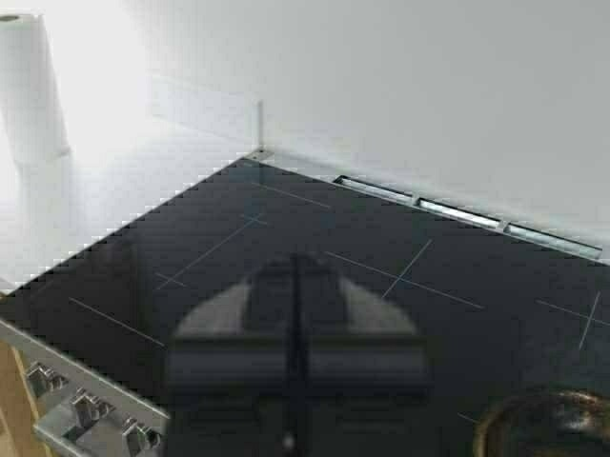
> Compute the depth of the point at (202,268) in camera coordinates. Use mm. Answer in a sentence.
That's 844 millimeters.
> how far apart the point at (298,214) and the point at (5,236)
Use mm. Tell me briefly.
Estimated: 425 millimeters.
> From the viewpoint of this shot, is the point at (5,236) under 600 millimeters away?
no
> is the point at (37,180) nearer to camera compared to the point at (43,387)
no
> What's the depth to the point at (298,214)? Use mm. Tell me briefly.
966 millimeters.
